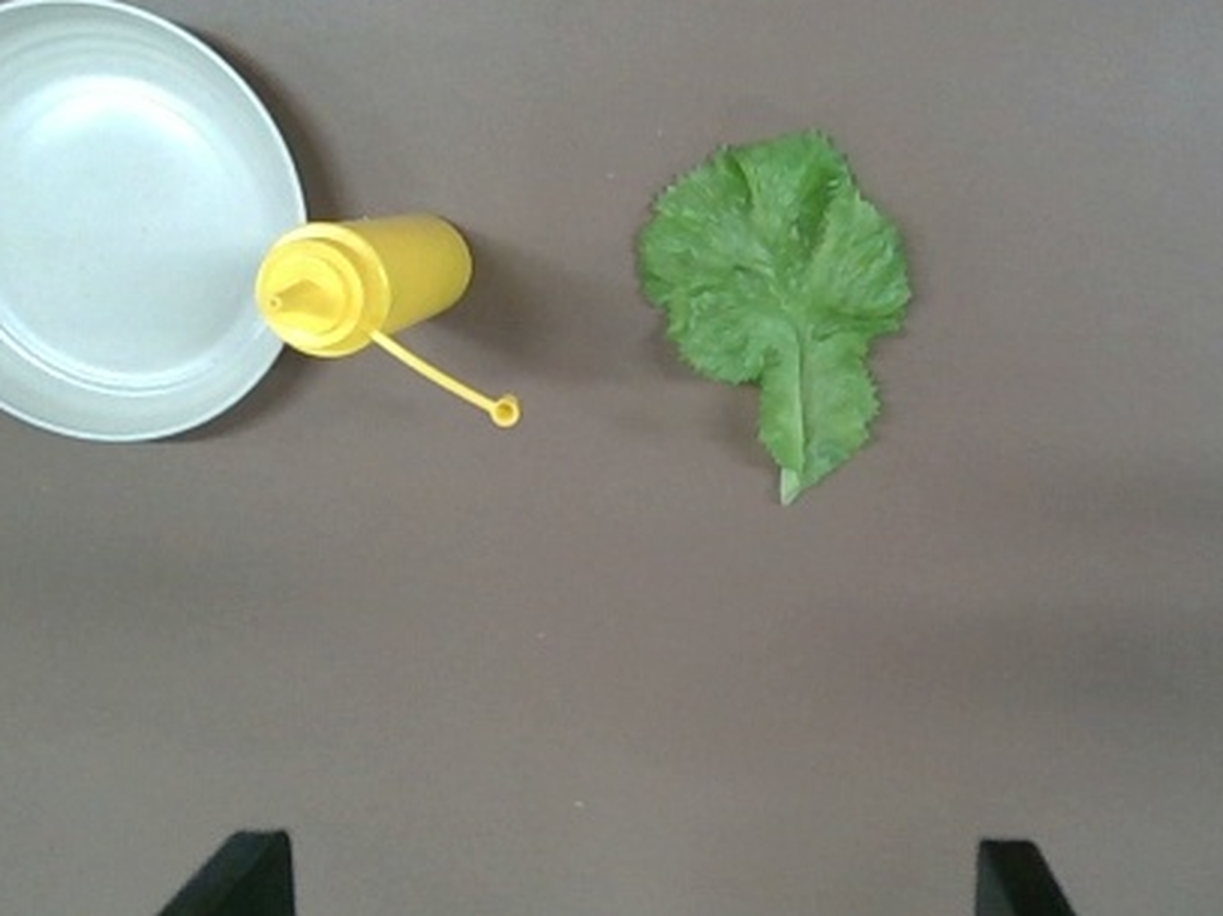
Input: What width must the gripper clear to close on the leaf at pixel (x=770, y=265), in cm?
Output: 10.9
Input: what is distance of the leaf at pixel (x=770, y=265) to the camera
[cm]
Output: 52.5
